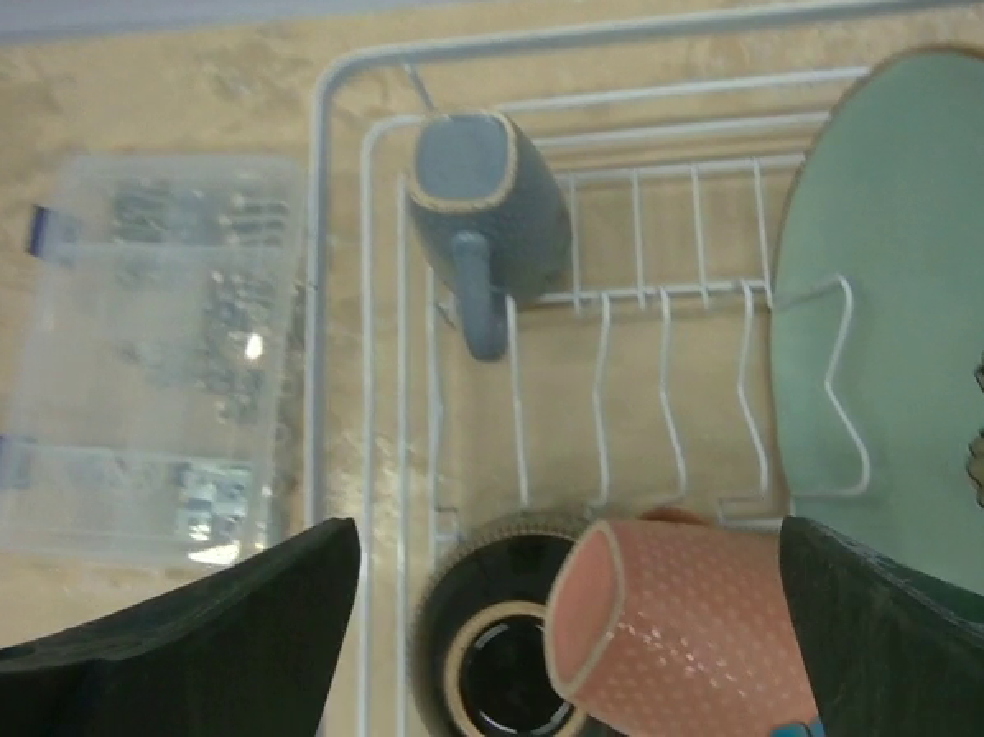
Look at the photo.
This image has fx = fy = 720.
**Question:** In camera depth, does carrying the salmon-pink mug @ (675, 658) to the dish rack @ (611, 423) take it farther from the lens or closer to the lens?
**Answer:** farther

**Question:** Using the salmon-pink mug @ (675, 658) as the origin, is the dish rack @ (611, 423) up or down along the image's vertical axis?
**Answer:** up

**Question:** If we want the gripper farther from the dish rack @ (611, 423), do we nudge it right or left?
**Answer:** left

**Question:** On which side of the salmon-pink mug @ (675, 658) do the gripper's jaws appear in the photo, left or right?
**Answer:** left

